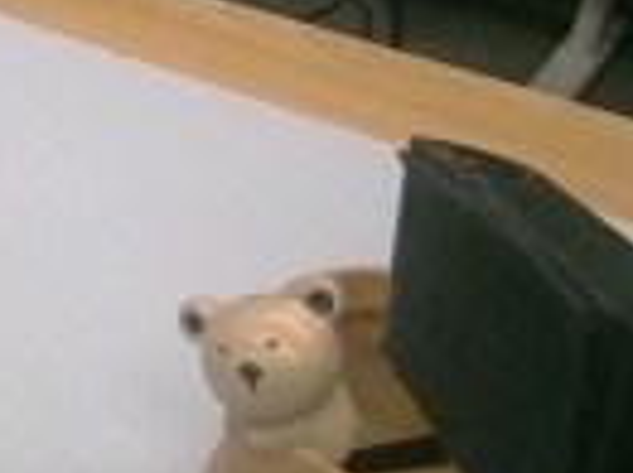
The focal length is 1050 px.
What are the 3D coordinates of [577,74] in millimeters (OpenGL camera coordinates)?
(386, 253, -1767)

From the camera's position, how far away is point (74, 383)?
323 millimetres

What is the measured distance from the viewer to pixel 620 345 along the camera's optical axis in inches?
3.08

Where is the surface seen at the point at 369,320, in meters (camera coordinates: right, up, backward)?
(0.011, -0.021, -0.271)

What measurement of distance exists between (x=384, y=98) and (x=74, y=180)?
16.2cm

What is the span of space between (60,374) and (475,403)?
24.9 centimetres

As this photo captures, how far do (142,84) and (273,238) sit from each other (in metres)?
0.11

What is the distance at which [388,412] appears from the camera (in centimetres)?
28.8

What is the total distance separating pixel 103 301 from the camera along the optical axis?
35.2 cm

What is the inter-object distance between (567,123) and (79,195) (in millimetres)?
221

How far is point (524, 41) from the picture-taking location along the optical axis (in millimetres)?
1902

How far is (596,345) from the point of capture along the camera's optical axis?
0.08 m

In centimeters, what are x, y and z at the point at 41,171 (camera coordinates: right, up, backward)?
(-10.7, 2.5, -39.9)

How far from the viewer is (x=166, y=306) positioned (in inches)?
13.89

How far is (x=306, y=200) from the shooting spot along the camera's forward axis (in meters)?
0.40

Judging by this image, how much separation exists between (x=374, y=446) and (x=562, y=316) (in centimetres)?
19.6

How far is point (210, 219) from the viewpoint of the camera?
0.39m
